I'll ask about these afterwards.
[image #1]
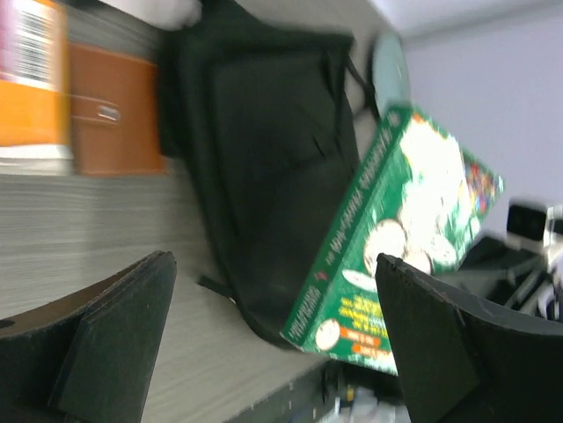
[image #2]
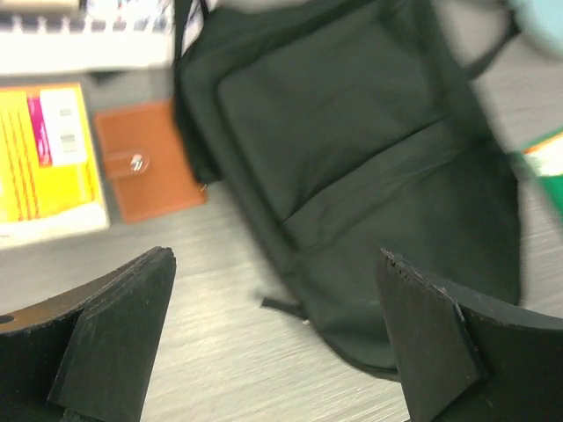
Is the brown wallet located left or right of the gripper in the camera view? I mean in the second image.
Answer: left
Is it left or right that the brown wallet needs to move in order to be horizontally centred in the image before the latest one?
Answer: right
